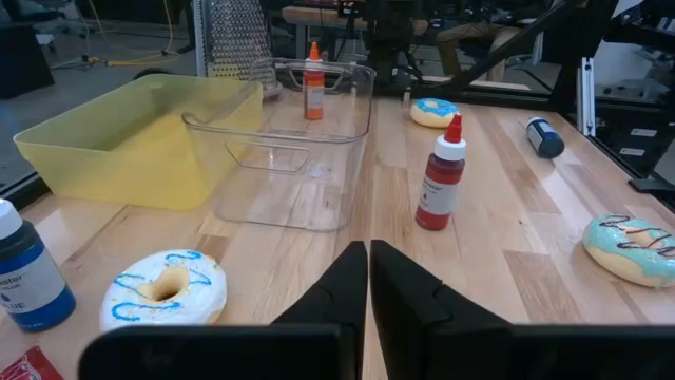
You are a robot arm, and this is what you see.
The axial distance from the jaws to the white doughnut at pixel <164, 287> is 5 inches.
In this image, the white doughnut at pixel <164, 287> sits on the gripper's left.
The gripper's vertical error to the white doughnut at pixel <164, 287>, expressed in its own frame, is 4 inches down.
